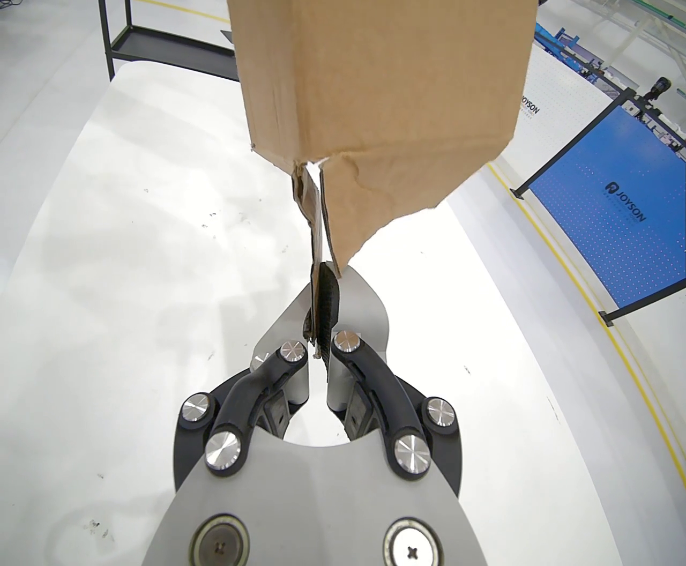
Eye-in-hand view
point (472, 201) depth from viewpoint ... 207.4cm
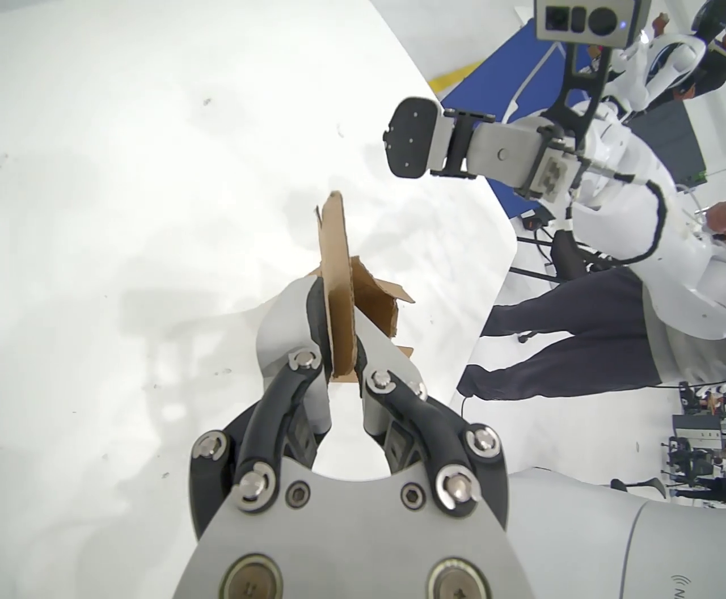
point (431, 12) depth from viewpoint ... 219.9cm
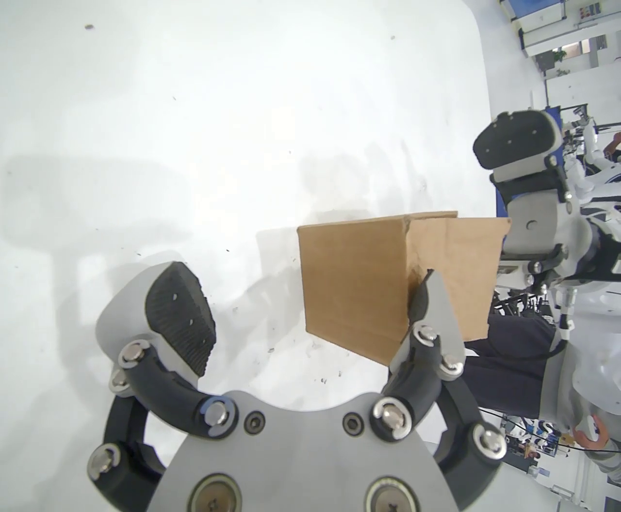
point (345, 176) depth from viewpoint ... 19.7cm
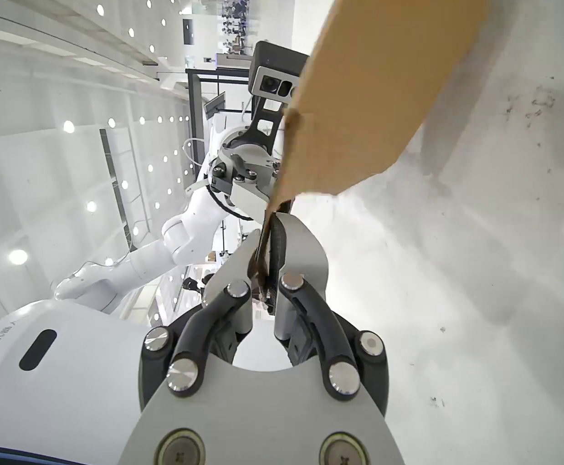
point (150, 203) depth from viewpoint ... 489.4cm
